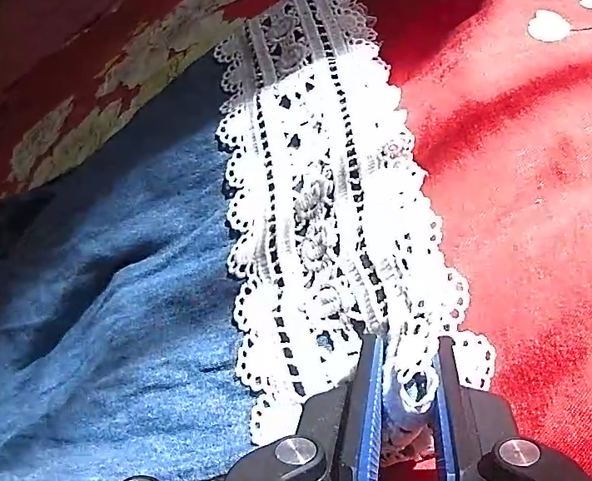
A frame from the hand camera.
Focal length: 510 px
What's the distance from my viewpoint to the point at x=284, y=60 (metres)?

0.207 metres

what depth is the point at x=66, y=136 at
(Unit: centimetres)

44.0 centimetres

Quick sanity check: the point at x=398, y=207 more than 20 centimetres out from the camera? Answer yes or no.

no

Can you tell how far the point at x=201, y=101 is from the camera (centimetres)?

22.6 centimetres

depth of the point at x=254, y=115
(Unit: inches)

8.0 inches

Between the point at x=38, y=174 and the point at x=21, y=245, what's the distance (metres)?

0.169 metres

